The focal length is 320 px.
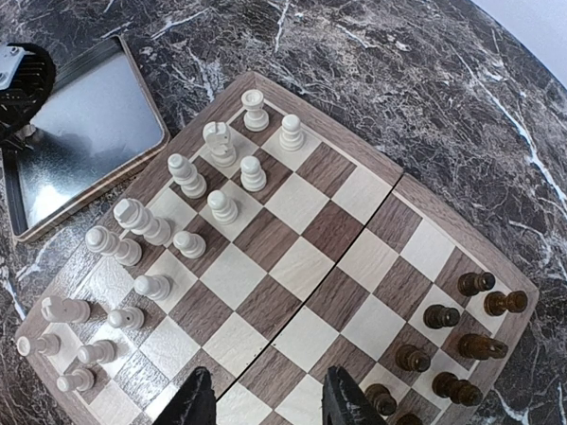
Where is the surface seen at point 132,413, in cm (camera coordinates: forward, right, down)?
(16.5, -9.6, 12.9)

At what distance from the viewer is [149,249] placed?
199mm

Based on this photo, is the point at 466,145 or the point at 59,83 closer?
the point at 466,145

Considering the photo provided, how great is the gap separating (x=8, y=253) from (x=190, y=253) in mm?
199

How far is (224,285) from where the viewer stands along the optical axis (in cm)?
19.1

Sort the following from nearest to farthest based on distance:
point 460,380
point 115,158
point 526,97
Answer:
point 460,380 < point 115,158 < point 526,97

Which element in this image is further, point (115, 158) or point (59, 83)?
point (59, 83)

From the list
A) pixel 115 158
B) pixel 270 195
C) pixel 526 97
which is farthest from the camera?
pixel 526 97

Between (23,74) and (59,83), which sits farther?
(59,83)

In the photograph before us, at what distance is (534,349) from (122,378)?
312mm

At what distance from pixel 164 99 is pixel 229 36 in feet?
0.306

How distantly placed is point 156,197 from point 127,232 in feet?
0.104

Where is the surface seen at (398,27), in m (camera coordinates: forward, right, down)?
(0.290, 0.123, -0.194)

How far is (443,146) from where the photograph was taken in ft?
0.814

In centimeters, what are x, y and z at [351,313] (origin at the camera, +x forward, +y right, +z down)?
(18.6, 4.1, 6.0)

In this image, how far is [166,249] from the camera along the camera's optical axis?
199 mm

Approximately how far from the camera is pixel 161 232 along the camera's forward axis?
0.193 m

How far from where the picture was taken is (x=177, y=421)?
0.202 ft

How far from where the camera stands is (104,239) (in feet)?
0.515

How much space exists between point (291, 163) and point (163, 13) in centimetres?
25.2

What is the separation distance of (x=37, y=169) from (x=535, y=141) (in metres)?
0.485

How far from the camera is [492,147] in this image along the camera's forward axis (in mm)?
248

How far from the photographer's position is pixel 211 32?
28.8 cm
